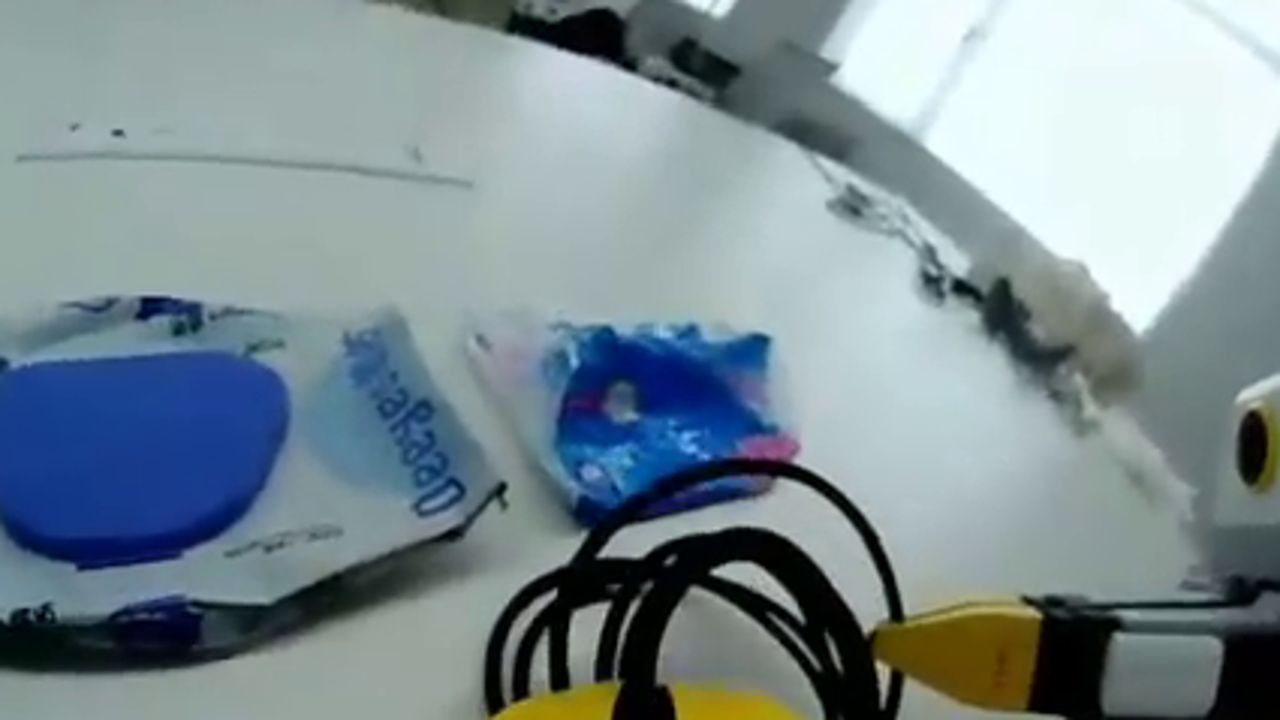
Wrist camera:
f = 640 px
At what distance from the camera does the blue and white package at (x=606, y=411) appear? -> 25.2 cm.
